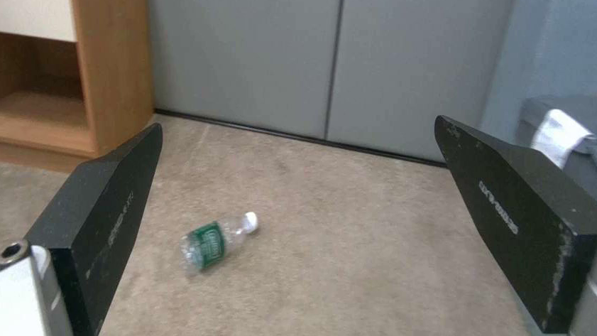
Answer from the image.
How long is the bottle please? Answer in a sentence.
=> I'd put the bottle at 6.6 inches.
How far is the bottle from where the picture was taken? Answer in a sentence.
=> That's 26.6 inches.
